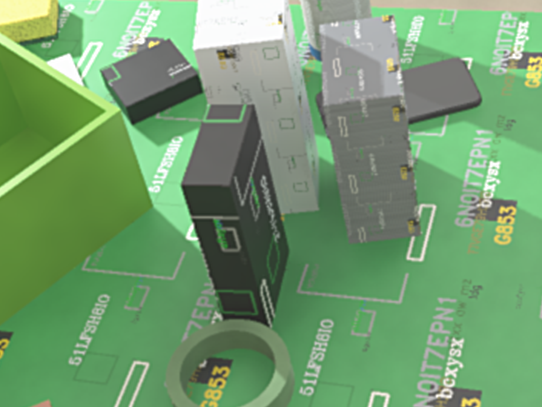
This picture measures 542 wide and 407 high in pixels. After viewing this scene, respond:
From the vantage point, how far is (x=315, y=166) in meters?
1.088

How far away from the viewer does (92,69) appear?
1.280 meters

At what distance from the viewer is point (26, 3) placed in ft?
4.352

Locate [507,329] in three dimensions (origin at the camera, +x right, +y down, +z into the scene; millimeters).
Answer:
(186, 99, 954)

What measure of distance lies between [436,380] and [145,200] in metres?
0.329

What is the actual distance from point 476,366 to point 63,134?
0.462 m

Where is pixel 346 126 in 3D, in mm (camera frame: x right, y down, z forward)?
(59, -60, 947)

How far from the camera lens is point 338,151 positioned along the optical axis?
966 millimetres

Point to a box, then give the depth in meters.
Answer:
(266,77), 0.970 meters

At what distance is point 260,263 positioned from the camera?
95.7cm

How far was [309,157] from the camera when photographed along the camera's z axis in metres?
1.045

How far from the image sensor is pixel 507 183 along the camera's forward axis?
1063 millimetres

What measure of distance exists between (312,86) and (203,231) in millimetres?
329

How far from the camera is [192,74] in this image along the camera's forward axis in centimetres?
120.3
